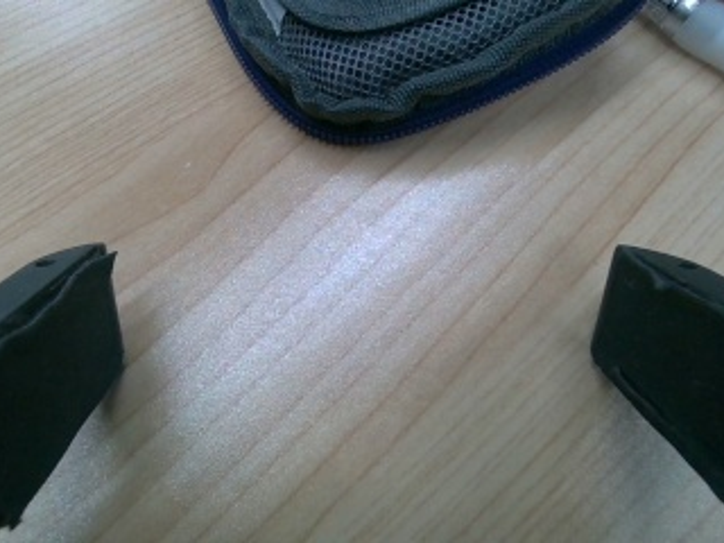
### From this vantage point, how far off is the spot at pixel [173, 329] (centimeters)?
I'd say 9.6 cm.

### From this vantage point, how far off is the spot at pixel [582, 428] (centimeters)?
It's roughly 9.6 cm from the lens.

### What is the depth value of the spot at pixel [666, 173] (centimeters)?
Roughly 12.0 cm.

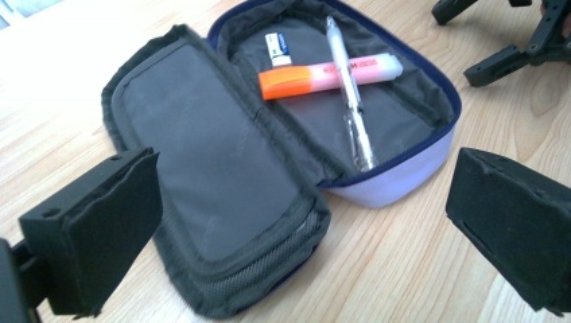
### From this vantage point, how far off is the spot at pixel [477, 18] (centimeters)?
I'd say 32.4 cm.

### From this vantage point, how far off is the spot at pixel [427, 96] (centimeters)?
It's roughly 23.7 cm from the lens.

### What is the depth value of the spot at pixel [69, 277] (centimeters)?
Roughly 5.7 cm.

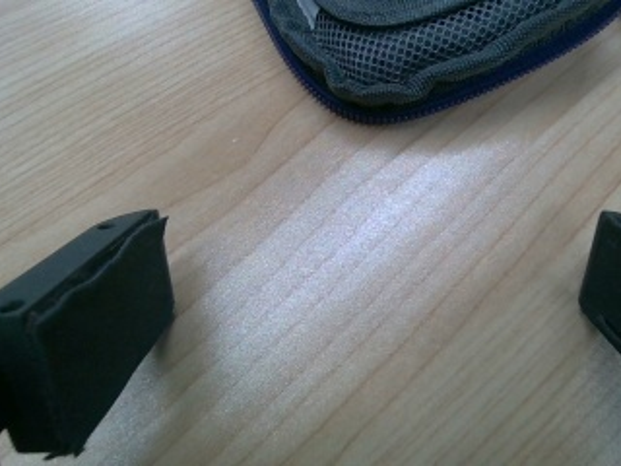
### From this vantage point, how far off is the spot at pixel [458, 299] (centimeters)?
I'd say 9.5 cm.

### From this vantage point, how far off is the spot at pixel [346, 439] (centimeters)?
It's roughly 8.6 cm from the lens.

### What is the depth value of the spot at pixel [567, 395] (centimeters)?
Roughly 8.5 cm.

